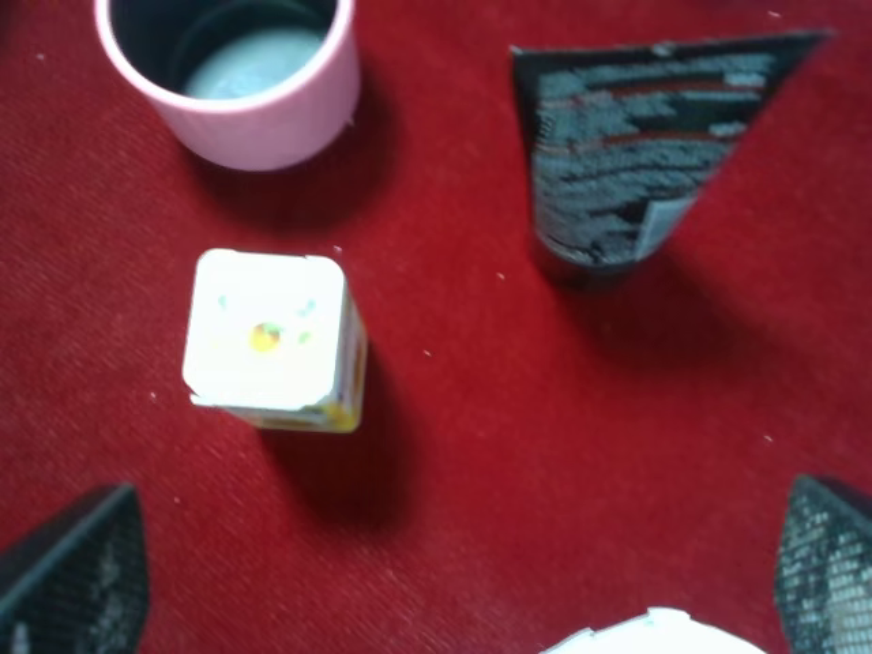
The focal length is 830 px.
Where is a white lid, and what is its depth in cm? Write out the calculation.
Pixel: (262, 350)
Edges: (257, 408), (269, 255)
Size in pixels = sqrt((269 - 257)^2 + (408 - 255)^2) = 153 px
True size ≈ 4.4 cm
Depth = focal length * true size / size in pixels = 830 * 4.4 / 153 = 23.9 cm
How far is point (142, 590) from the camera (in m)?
0.125
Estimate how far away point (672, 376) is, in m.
0.304
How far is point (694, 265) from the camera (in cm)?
31.4
